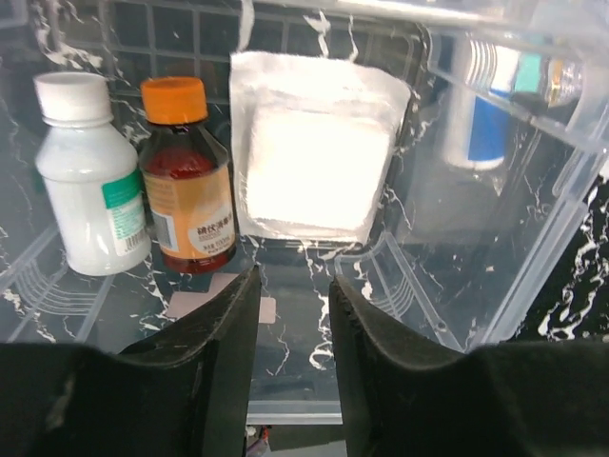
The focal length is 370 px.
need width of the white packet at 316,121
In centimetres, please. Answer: It measures about 8.8 centimetres.
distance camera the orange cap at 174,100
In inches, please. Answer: The depth is 6.6 inches.
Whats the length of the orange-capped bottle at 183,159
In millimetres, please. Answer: Maybe 101 millimetres.
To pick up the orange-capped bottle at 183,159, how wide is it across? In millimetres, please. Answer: Just about 41 millimetres.
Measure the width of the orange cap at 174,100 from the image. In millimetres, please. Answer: My estimate is 27 millimetres.
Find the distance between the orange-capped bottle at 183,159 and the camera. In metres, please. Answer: 0.178 metres from the camera.
